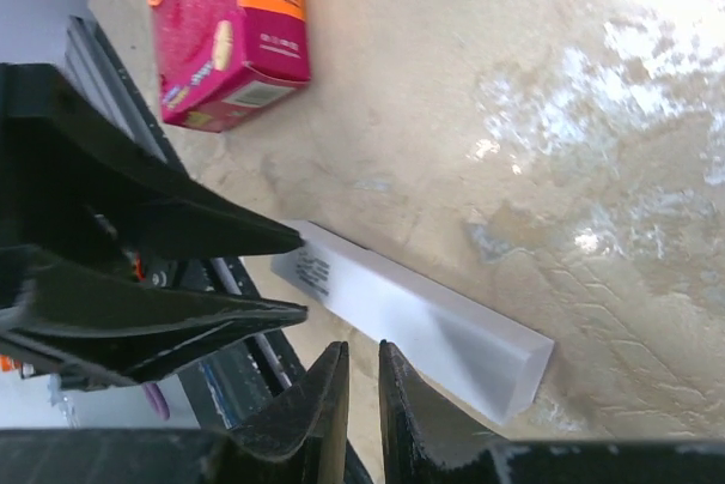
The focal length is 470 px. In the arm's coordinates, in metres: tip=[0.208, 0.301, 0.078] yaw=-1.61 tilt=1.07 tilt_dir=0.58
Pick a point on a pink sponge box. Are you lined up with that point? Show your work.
Pink sponge box: at (232, 56)
Spot straight below the gripper: (439, 337)
Gap right in the picture ≈ -0.111 m
Gap up in the picture ≈ 0.128 m
Picture right, in the arm's axes = (cos(yaw), sin(yaw)) = (cos(-1.61), sin(-1.61)) = (-0.039, -0.999)
Picture up, in the arm's axes = (-sin(yaw), cos(yaw)) = (0.999, -0.039)
Move = gap right · picture right + gap up · picture up = -0.111 · (-0.039, -0.999) + 0.128 · (0.999, -0.039) = (0.132, 0.106) m
Goal = tip + move = (0.208, 0.301) + (0.132, 0.106) = (0.340, 0.407) m
Length of the move = √(0.132² + 0.106²) = 0.169 m
Lined up (within 0.02 m)? 0.169 ≥ 0.02, so no
